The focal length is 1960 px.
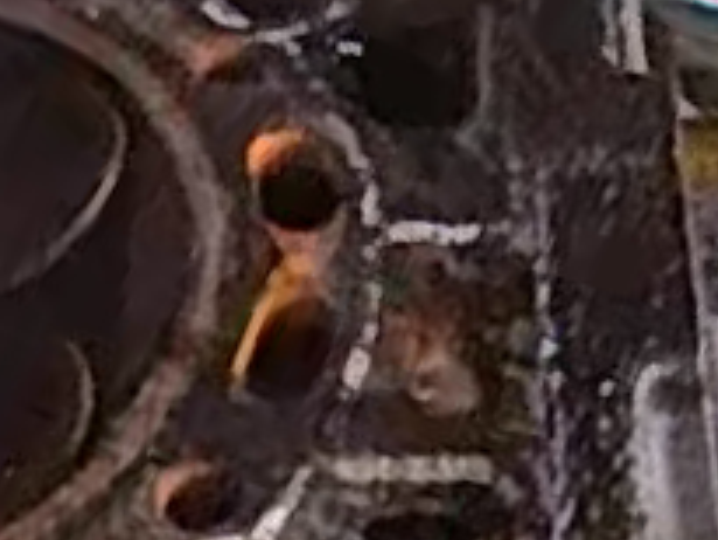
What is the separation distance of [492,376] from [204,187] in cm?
3.4

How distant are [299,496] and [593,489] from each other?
0.081 ft

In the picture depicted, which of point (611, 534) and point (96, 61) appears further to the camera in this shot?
point (96, 61)

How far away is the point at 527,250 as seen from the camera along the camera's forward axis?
17.9 cm

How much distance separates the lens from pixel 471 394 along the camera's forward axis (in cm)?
17.1

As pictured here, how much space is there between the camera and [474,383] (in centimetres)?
17.2

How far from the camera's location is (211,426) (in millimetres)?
170

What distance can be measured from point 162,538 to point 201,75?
52mm

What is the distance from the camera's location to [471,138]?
0.187 m

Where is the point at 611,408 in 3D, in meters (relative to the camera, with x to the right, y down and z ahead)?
(0.022, 0.012, 0.169)

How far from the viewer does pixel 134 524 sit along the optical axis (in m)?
0.163

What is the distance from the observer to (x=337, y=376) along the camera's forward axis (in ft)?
0.565

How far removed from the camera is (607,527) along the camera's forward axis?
163mm

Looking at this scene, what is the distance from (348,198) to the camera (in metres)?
0.184

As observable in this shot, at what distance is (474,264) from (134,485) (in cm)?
3.7

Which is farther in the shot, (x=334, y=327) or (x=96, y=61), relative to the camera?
(x=96, y=61)

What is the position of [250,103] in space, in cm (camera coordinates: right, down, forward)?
(-1.0, -1.6, 19.3)

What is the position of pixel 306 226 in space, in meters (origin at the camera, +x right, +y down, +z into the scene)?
(-0.005, -0.004, 0.183)
